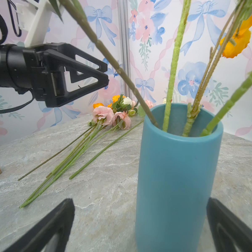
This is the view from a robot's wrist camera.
[request] Is the gripper going to be short of the blue vase at pixel x=176, y=174 even after moving 5 centimetres in the direction it points? (yes/no)
[reply] no
[request] How far is the blue vase at pixel x=176, y=174 laterally from where the fingertips are? Say it as you would aloud.
[reply] right: three centimetres
